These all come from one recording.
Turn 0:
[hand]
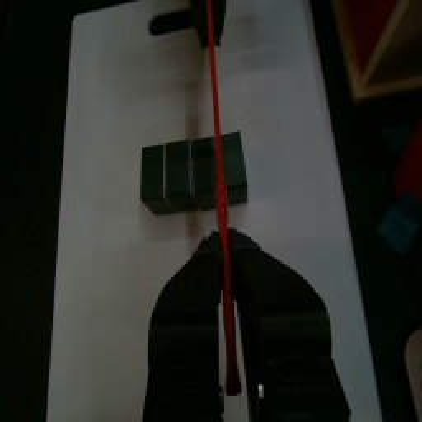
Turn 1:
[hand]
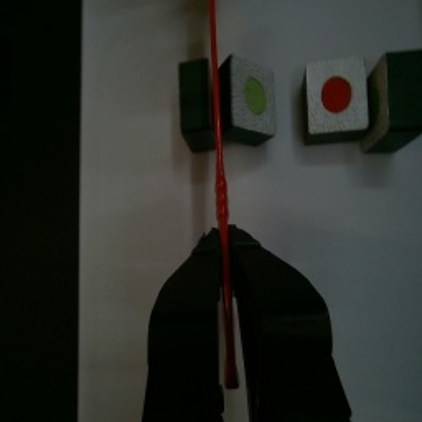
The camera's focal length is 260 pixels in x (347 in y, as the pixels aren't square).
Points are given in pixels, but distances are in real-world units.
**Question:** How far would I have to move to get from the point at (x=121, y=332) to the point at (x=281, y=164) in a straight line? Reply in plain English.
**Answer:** Best guess: 15.3 cm.

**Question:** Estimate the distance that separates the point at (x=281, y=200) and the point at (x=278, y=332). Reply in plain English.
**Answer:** It's about 12.3 cm.

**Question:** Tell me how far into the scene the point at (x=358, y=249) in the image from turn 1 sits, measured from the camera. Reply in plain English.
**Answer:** It's about 17.6 cm away.

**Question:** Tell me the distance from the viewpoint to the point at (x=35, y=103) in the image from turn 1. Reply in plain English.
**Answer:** 22.5 cm.

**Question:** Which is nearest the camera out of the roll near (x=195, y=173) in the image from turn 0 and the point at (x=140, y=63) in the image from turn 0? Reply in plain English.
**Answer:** The roll near (x=195, y=173) in the image from turn 0 is closest.

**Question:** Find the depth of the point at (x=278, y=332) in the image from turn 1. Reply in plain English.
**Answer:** Estimated at 7.1 cm.

